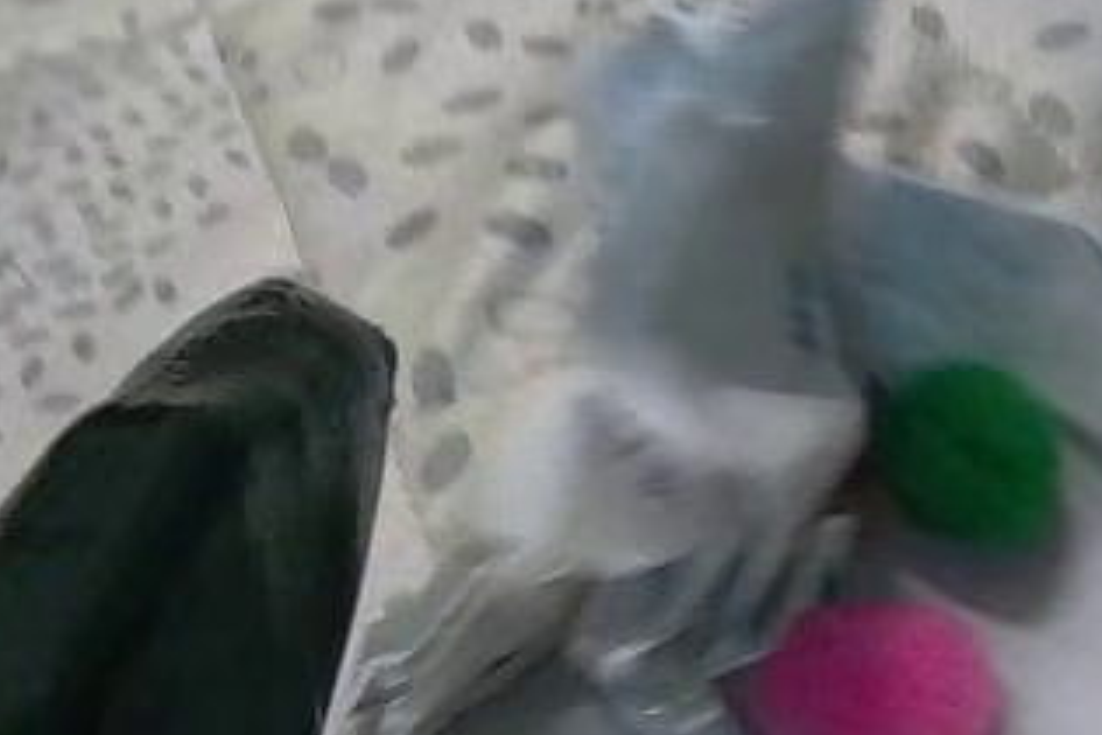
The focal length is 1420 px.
How broad is the green pom-pom @ (970, 449)?
[A] 19 mm
[B] 33 mm
[A]
How far is the pink pom-pom @ (869, 694) from me, looking through this camera?
[A] 183 mm
[B] 123 mm
[B]
I'd like the distance from the camera to the crumpled wrapper.
[A] 260 mm
[B] 534 mm
[C] 61 mm
[D] 126 mm
[D]
From the green pom-pom @ (970, 449), how far is the crumpled wrapper?
[A] 61 mm
[B] 7 mm
[C] 14 mm
[D] 29 mm
[D]
